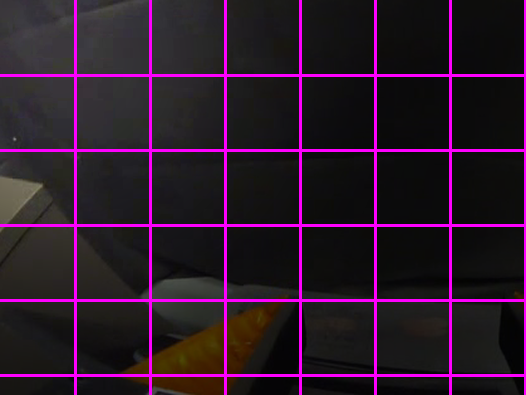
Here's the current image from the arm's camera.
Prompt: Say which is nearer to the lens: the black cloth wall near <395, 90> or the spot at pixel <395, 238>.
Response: The black cloth wall near <395, 90>.

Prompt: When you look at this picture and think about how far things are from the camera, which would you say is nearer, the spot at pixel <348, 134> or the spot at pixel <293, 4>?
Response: The spot at pixel <293, 4>.

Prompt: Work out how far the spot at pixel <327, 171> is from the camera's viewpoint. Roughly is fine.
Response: About 70 cm.

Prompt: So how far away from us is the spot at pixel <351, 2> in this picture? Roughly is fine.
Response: About 49 cm.

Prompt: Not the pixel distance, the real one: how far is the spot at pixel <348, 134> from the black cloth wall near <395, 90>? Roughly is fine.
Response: About 11 cm.

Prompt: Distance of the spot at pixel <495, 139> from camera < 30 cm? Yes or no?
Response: No.

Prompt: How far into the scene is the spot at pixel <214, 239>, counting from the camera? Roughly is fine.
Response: About 92 cm.

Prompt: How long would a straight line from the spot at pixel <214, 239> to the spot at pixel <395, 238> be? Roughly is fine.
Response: About 40 cm.

